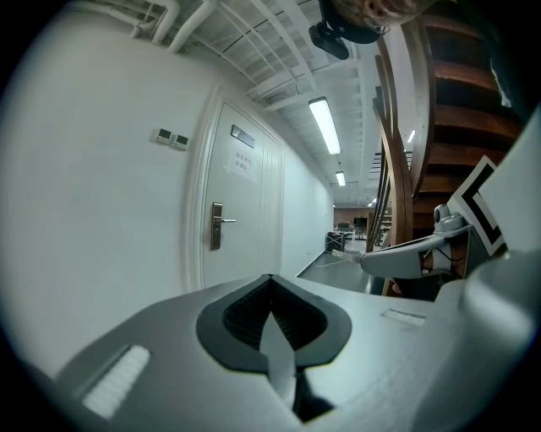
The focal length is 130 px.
Given pixel (171, 138) and pixel (360, 277), the farther one from the lens is pixel (360, 277).
Along the camera's viewing axis, pixel (364, 202) is 13.2 ft out.
Seen from the camera, pixel (270, 163) lies at a depth of 4.4 ft.
Pixel (275, 233) appears at a camera distance of 4.7 ft.
Along the camera's viewing axis, pixel (277, 119) is 4.8 ft out.
Pixel (226, 131) appears at a camera distance of 2.8 ft.
